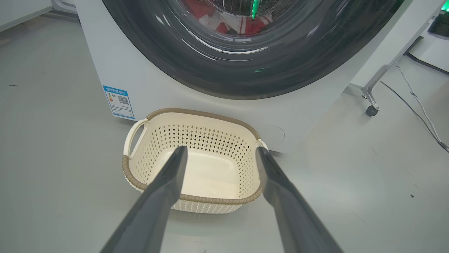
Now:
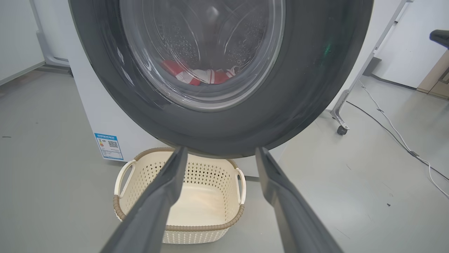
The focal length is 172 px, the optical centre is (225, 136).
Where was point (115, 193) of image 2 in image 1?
[125, 153]
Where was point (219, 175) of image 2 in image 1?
[237, 146]
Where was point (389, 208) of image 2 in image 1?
[410, 199]
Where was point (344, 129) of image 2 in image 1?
[375, 110]
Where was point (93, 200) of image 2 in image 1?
[102, 159]
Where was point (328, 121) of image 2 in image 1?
[357, 99]
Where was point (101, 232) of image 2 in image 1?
[110, 192]
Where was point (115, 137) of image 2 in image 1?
[125, 92]
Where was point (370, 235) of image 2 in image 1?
[389, 225]
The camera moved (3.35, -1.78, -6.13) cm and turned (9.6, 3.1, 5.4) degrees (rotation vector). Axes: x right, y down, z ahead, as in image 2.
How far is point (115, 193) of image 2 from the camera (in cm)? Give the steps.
Match in image 1: (125, 153)
Lens distortion: small
With the camera's turn undone = (125, 153) rotated by (-9.6, -3.1, -5.4) degrees = (112, 195)
Parallax in x = 112 - 115 = -3 px, too small to triangulate
Depth by eye ~ 34.8 cm
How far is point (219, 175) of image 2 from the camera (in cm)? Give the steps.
Match in image 1: (237, 146)
Lens distortion: small
With the camera's turn undone = (237, 146) rotated by (-9.6, -3.1, -5.4) degrees = (230, 175)
Parallax in x = 230 - 219 = 11 px
Pixels from centre = 230 - 225 = 5 px
Depth = (focal length * move right - pixels from centre * move ahead) / parallax = (172 * 3.35 - 5 * (-6.13)) / 11 = (576.2 - (-30.65)) / 11 = 606.85 / 11 = 55.2 cm
